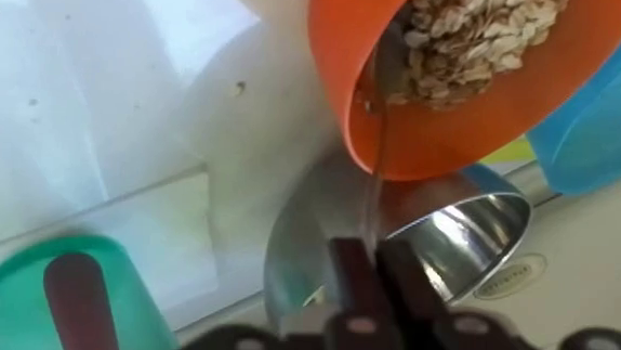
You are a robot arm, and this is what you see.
How far apart are the point at [181, 22] and the point at [415, 104] in real space, point to point (millimeters)?
102 mm.

Quick one: depth of the oats at [492, 2] (millimeters)?
285 mm.

Can you tell how much farther the camera is from the point at [478, 302] than from the point at [493, 81] (millimeters)?
148 mm.

Depth of the point at [365, 181] from the viewer (millimeters)?
309 mm.

